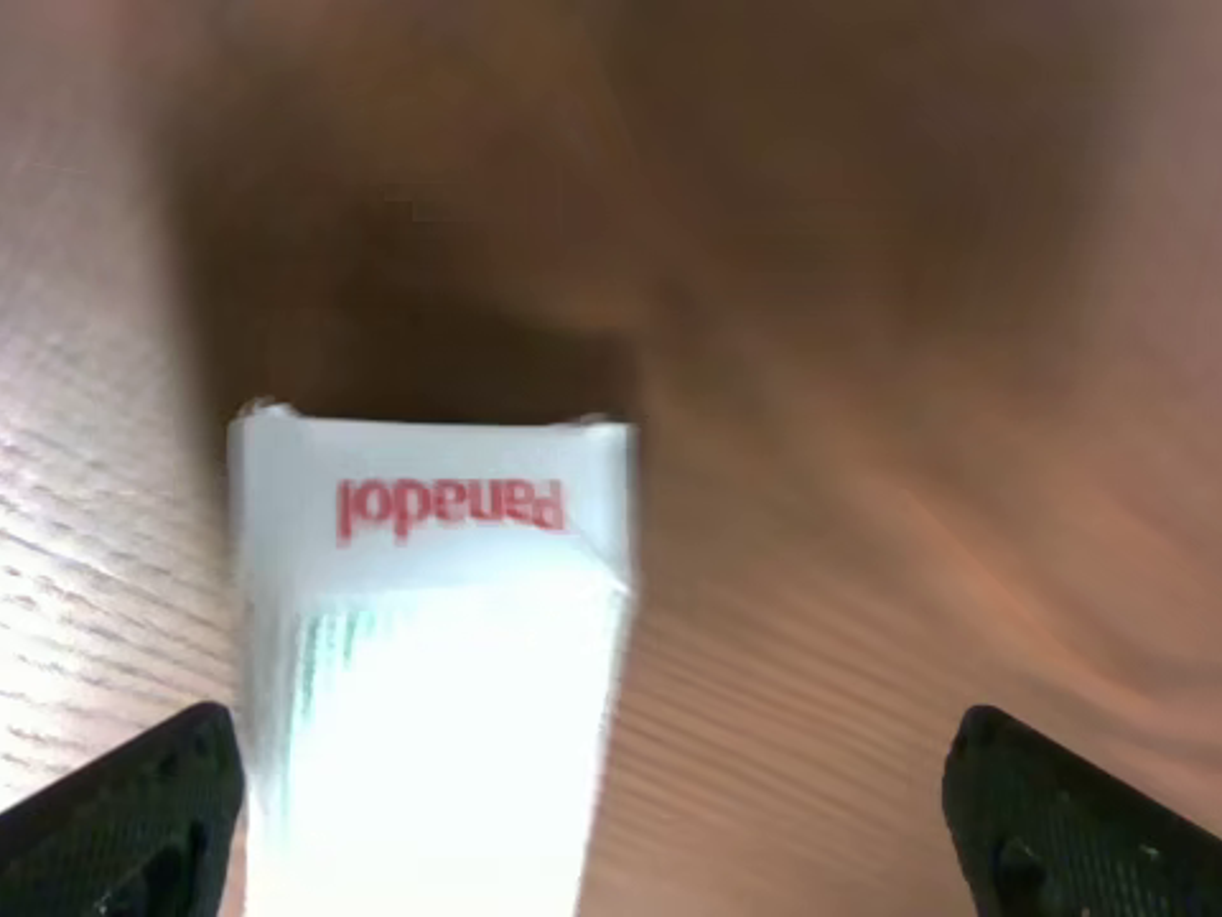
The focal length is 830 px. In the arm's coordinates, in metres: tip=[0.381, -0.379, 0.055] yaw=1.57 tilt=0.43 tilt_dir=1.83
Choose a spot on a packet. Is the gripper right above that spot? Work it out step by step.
Packet: pixel (436, 536)
Going straight down, the gripper lands at: (507, 641)
Error right in the picture ≈ -0.008 m
Error up in the picture ≈ 0.016 m
Picture right, in the arm's axes = (cos(yaw), sin(yaw)) = (cos(1.57), sin(1.57)) = (0.001, 1.000)
Picture up, in the arm's axes = (-sin(yaw), cos(yaw)) = (-1.000, 0.001)
Move = error right * picture right + error up * picture up = -0.008 * (0.001, 1.000) + 0.016 * (-1.000, 0.001) = (-0.016, -0.008) m
New position = tip + move = (0.381, -0.379) + (-0.016, -0.008) = (0.365, -0.387) m
Distance to move = sqrt((-0.016)^2 + (-0.008)^2) = 0.018 m
Lined up (within 0.02 m)? 0.018 < 0.02, so yes
